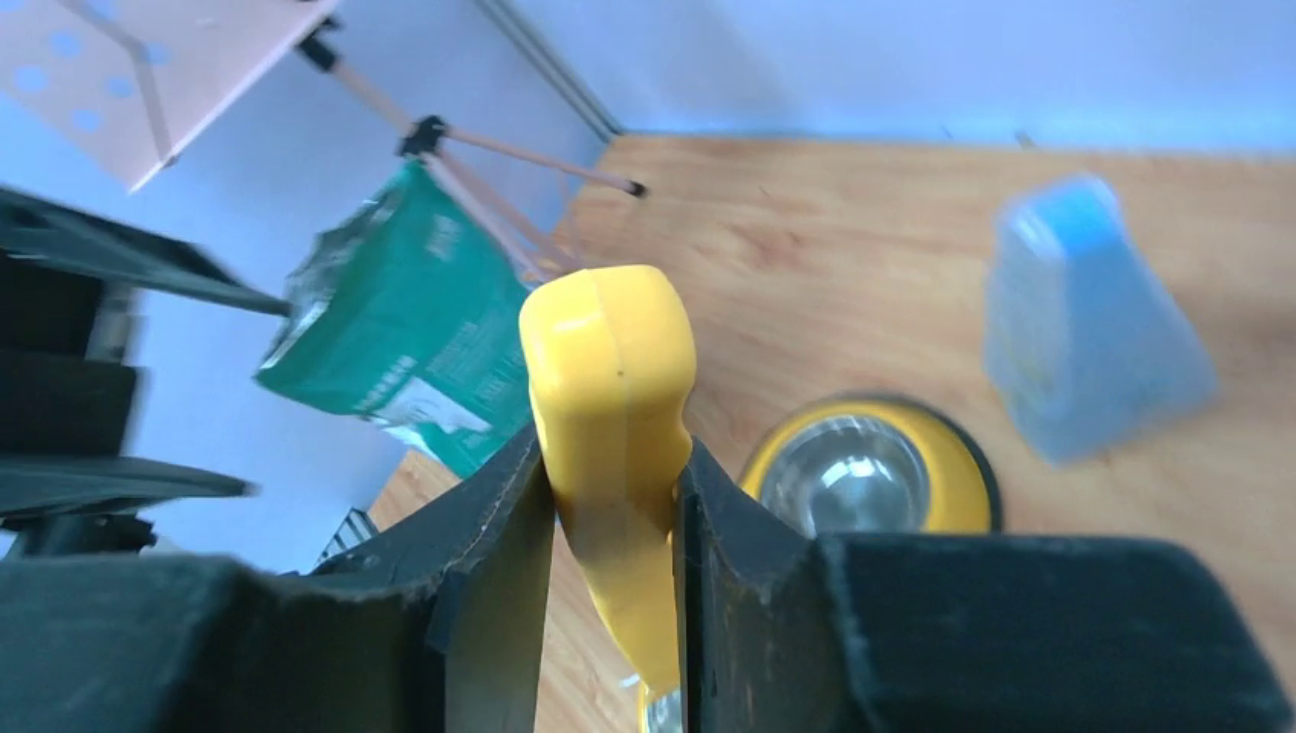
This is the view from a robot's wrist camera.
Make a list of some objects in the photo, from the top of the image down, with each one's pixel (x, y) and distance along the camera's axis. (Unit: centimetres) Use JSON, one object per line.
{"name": "green plastic bag", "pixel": [404, 319], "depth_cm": 45.6}
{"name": "light blue plastic bottle", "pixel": [1085, 350], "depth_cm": 37.1}
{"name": "yellow pet bowl", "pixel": [847, 461], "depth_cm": 53.8}

